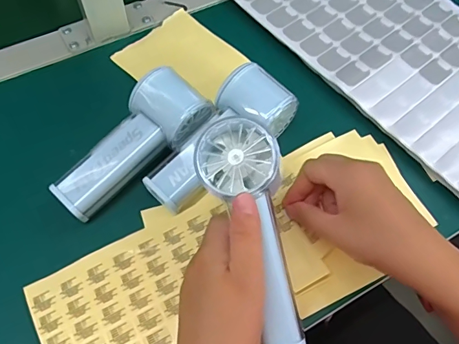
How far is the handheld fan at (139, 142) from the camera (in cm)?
36.4
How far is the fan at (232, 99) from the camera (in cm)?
36.5
